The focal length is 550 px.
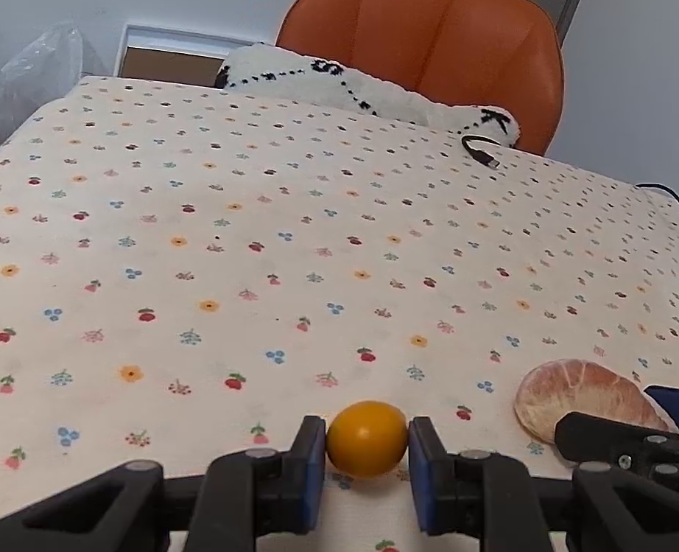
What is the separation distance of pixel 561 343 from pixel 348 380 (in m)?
0.12

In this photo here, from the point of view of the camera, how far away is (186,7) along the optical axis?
4.657 feet

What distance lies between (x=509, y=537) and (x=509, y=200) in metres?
0.36

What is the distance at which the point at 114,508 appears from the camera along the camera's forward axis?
7.7 cm

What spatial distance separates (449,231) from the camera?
325mm

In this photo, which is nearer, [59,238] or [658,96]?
[59,238]

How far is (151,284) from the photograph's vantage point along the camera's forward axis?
0.713ft

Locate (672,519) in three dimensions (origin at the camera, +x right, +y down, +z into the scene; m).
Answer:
(0.054, 0.039, 0.071)

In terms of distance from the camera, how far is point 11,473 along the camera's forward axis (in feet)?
0.43

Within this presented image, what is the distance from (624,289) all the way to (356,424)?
0.26m

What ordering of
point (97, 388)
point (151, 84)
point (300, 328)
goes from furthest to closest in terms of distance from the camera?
point (151, 84) > point (300, 328) > point (97, 388)

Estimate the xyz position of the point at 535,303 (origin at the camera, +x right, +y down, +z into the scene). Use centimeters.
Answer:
(10.6, 1.4, 28.4)

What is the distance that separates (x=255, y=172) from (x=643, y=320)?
0.839 ft

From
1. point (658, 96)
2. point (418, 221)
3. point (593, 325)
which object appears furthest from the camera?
point (658, 96)

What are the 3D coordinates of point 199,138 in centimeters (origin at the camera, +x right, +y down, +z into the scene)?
(-9.3, -9.1, 34.5)

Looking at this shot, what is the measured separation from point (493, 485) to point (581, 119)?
168.2 cm

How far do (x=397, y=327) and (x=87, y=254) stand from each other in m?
0.14

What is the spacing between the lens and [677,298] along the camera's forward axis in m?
0.35

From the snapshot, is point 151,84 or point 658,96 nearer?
point 151,84

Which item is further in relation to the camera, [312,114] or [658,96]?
[658,96]

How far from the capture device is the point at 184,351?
0.630 ft

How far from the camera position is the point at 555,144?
1635 mm

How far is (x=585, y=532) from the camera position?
80 mm
